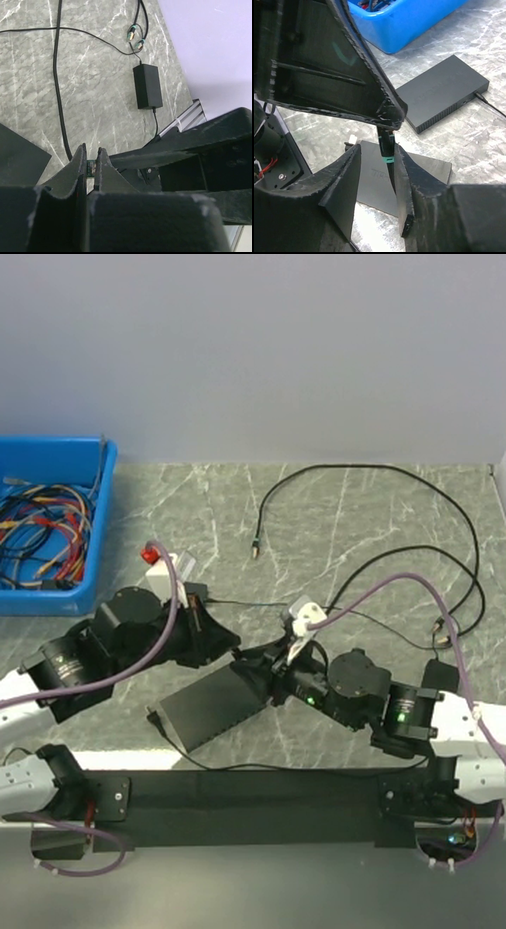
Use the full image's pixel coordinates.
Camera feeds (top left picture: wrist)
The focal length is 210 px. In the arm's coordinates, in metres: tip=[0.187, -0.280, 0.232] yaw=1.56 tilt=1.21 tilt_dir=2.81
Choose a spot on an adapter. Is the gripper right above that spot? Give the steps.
Adapter: at (147, 86)
Spot straight below the gripper: (13, 160)
Gap right in the picture: about 0.281 m
Gap up in the picture: about 0.183 m
Picture right, in the arm's axes = (cos(yaw), sin(yaw)) = (cos(1.56), sin(1.56)) = (0.011, 1.000)
Picture up, in the arm's axes = (-sin(yaw), cos(yaw)) = (-1.000, 0.011)
Move = gap right * picture right + gap up * picture up = 0.281 * (0.011, 1.000) + 0.183 * (-1.000, 0.011) = (-0.180, 0.283) m
Goal = tip + move = (0.187, -0.280) + (-0.180, 0.283) = (0.007, 0.003) m
Distance to move = sqrt((-0.180)^2 + 0.283^2) = 0.335 m
Lined up (within 0.02 m)? 0.335 >= 0.02, so no
